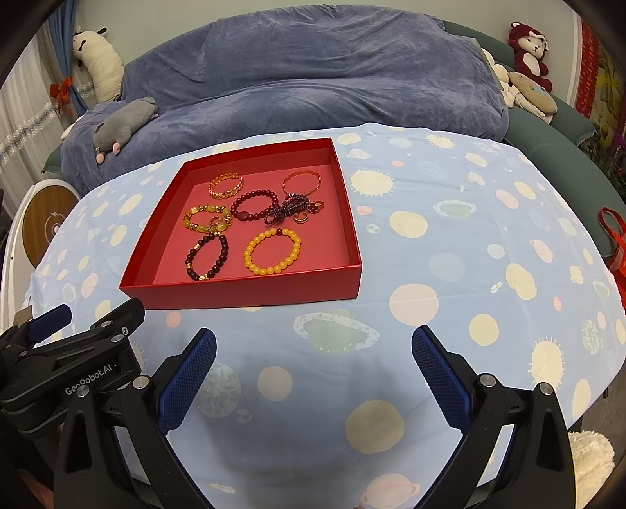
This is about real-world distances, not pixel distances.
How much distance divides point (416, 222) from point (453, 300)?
10.8 cm

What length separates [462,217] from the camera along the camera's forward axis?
0.897 ft

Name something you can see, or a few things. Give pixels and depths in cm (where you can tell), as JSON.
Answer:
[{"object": "yellow-bead bracelet", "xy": [272, 252]}, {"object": "shallow red tray", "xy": [250, 291], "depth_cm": 20.0}, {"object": "dark-bead bracelet", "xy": [207, 258]}, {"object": "tablecloth", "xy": [469, 254], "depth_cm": 23.8}]

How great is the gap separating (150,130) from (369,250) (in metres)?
1.158

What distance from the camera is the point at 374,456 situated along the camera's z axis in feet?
0.449

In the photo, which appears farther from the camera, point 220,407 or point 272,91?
point 272,91

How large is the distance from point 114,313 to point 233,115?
2.991 feet

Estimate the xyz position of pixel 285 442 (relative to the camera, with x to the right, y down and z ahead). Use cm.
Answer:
(-2.2, 13.8, 15.0)

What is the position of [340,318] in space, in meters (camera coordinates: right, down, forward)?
(0.024, 0.049, 0.211)

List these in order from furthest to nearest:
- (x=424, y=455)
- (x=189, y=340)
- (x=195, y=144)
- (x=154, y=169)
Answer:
(x=195, y=144), (x=154, y=169), (x=189, y=340), (x=424, y=455)

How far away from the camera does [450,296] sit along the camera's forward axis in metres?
0.211

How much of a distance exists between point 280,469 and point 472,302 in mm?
230

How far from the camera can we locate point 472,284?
0.215m

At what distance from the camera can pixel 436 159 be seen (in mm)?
360

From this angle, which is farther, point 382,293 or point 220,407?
point 382,293

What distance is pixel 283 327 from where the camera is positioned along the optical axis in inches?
8.30

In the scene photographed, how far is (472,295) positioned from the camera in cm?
20.8

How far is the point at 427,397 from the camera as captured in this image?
0.525 feet
